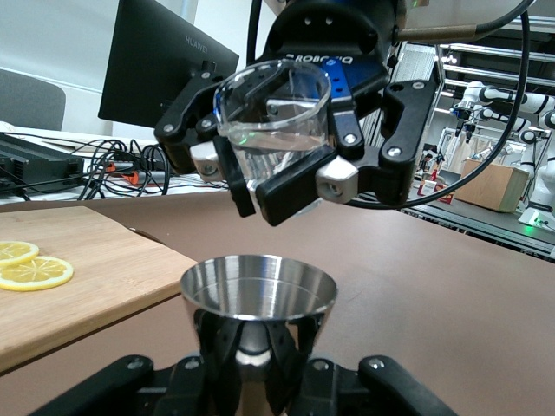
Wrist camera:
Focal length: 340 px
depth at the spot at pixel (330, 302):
10 centimetres
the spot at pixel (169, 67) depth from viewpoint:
96 centimetres
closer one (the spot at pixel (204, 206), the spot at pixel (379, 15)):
The spot at pixel (379, 15)
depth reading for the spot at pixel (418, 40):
23 centimetres
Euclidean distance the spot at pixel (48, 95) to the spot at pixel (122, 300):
193 centimetres
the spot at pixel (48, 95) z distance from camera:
174 centimetres
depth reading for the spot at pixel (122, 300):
29 centimetres
